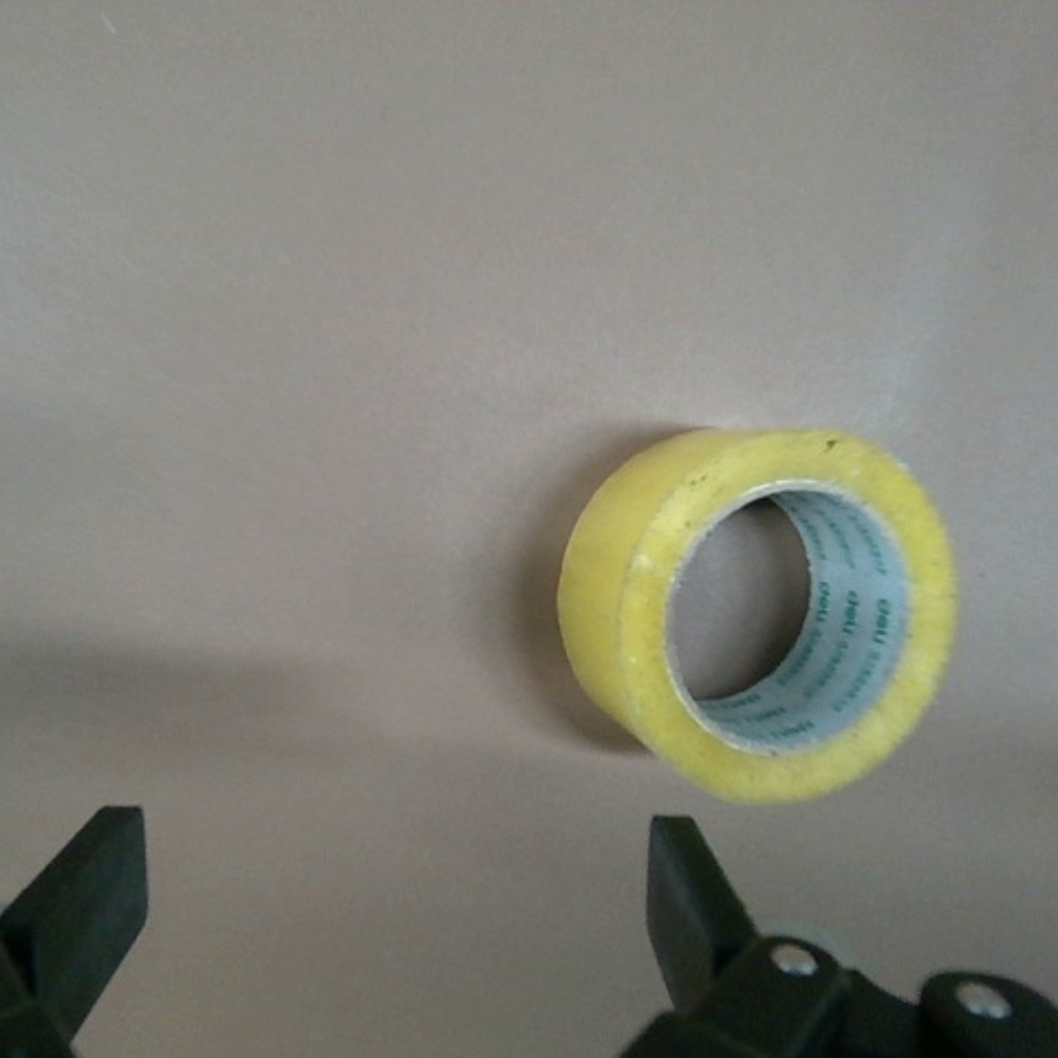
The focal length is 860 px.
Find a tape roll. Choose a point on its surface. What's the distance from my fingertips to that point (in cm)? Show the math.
Where the fingertips would meet: at (398, 861), depth ≈ 16.4 cm
Tape roll: at (854, 684), depth ≈ 25.3 cm
Forward = object depth - fingertip depth = 25.3 - 16.4 = 8.9 cm
Right of the fingertips ≈ 13.0 cm
Down from the fingertips ≈ -1.9 cm
Total distance = √(forward² + right² + down²) = √(8.9² + 13.0² + (-1.9)²) = 15.9 cm
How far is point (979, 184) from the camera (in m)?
0.289
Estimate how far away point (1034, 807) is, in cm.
31.6
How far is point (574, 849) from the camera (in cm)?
28.3
